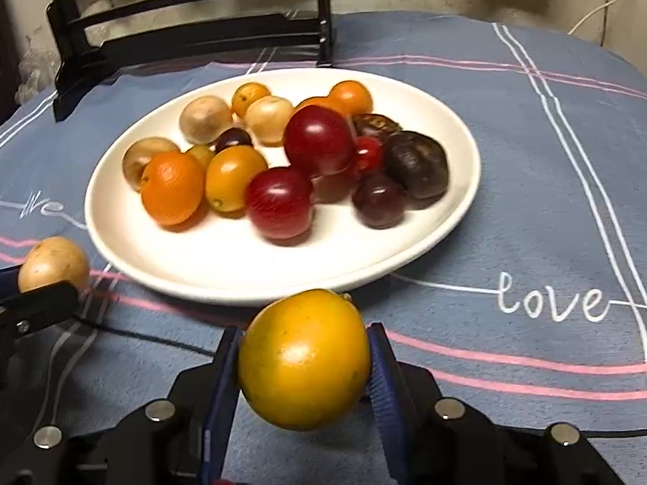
Suppose someone insists the red fruit at <317, 136> is not closer to the camera than the small yellow fruit at <303, 359>. Are they right or wrong? right
In a copy of this image mirrored left-to-right, is the red fruit at <317, 136> to the left or right of the tan round fruit at <207, 116>? left
Scanning the photo from its right edge to its left, does the centre come before or after the tan round fruit at <207, 116>? before
If the red fruit at <317, 136> tows the small orange fruit at <175, 180> behind it, which way is the pair heading in the image, right or left? right
When a scanner sweeps this picture from top to bottom, does it reach the small yellow fruit at <303, 359> later than the small orange fruit at <175, 180>? yes
